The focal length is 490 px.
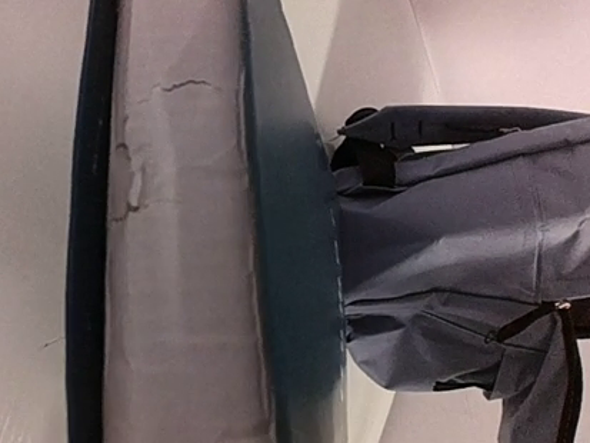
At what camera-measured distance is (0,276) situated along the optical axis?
160mm

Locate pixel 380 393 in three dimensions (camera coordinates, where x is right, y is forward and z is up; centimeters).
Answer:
(14.1, 73.3, -27.0)

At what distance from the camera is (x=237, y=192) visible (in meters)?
0.081

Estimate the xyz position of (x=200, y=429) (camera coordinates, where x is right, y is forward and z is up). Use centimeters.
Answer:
(-1.4, 6.8, -3.1)

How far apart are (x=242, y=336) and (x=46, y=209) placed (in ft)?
0.457

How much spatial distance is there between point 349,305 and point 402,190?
0.308 feet

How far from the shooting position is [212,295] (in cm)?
7.5

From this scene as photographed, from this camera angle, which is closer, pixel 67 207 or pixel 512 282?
pixel 67 207

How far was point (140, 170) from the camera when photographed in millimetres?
80

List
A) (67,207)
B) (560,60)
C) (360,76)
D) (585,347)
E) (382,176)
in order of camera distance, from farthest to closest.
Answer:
(585,347), (560,60), (360,76), (382,176), (67,207)

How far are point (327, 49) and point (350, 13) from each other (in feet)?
0.213

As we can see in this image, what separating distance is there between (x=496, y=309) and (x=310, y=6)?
0.858ft

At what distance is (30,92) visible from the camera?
0.162 m

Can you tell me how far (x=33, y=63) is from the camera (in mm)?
160

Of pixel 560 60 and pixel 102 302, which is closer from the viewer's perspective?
pixel 102 302

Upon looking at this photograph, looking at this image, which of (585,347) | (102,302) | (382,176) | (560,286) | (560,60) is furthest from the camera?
(585,347)

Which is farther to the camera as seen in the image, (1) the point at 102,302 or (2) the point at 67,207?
(2) the point at 67,207

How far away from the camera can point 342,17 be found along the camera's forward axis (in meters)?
0.402

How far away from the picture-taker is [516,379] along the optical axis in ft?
1.060

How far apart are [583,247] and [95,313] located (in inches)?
12.48

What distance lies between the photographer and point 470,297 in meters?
0.337

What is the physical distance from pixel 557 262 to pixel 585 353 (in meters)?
0.603

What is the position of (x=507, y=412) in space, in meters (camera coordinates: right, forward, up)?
(0.167, 0.332, -0.143)
